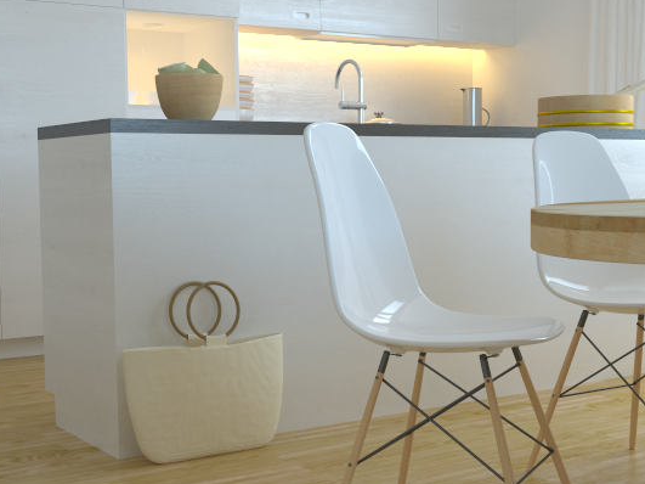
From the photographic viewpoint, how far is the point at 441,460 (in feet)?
9.72

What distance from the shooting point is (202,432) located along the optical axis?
9.79 ft

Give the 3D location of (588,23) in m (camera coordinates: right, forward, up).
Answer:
(1.45, 5.90, 1.19)

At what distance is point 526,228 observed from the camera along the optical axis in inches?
151

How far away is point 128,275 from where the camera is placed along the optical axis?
299cm

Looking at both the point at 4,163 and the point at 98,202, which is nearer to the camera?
the point at 98,202

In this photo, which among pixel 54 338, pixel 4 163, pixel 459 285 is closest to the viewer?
pixel 54 338

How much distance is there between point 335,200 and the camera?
2264 millimetres

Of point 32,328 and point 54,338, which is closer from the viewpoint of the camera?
point 54,338

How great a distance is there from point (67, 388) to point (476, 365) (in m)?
1.39

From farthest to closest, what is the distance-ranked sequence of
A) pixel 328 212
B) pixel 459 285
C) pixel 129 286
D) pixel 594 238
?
pixel 459 285
pixel 129 286
pixel 328 212
pixel 594 238

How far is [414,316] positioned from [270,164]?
39.8 inches

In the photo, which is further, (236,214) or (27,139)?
(27,139)

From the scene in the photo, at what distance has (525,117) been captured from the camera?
21.1ft

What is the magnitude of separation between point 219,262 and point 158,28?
2.65 metres

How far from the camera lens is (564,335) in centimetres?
396

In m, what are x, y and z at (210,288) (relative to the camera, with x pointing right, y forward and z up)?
(-0.33, 3.12, -0.14)

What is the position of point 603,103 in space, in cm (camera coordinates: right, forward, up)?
(108, 417, 53)

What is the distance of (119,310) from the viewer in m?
2.98

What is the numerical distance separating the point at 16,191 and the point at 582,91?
3176 mm

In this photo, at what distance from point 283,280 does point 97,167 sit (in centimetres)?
66

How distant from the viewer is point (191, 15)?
200 inches

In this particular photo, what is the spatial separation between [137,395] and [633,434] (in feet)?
4.56
